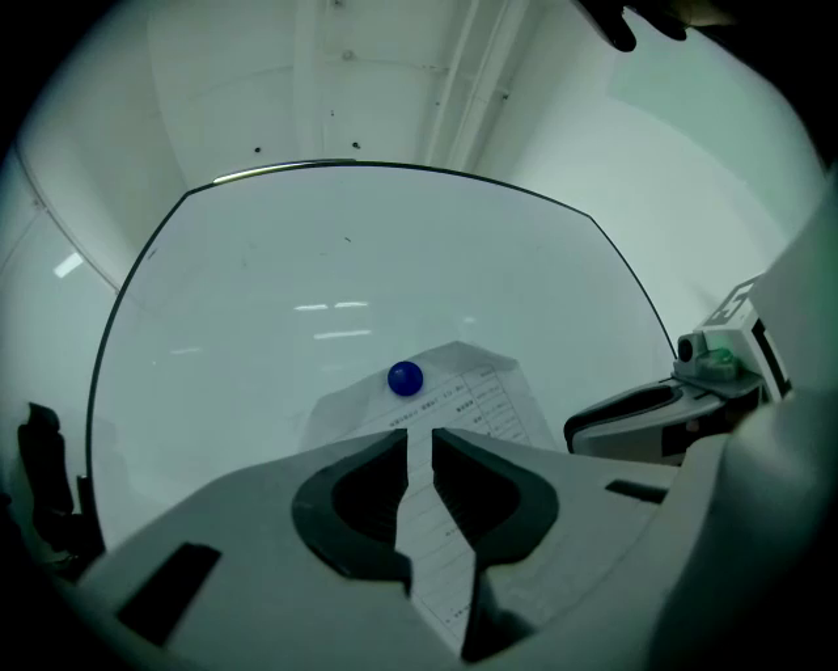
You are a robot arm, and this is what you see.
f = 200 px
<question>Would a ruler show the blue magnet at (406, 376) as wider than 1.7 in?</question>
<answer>No.</answer>
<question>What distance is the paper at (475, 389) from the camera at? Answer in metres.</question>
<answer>Close to 0.170 m.</answer>
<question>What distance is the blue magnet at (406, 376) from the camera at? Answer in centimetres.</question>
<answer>Its depth is about 15.4 cm.</answer>
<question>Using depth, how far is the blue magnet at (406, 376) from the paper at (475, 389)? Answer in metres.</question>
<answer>That's roughly 0.065 m.</answer>
